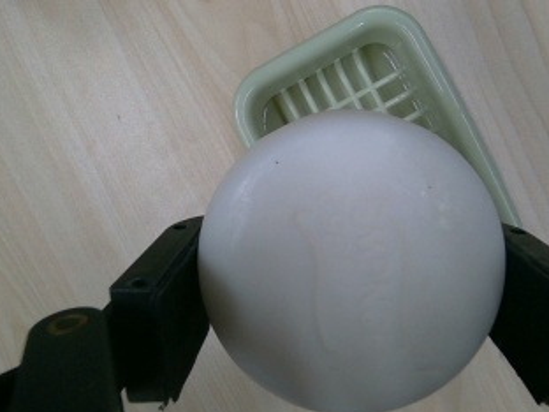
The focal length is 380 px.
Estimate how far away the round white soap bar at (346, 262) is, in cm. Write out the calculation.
Real span: about 6.2 cm
Endpoints: (199, 262), (504, 262)
Apparent span = 504 - 199 = 305 px
Depth = focal length * real span / apparent span = 380 * 6.2 / 305 = 7.7 cm
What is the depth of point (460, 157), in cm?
7.9
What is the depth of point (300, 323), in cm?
7.3
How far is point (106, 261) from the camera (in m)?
0.20
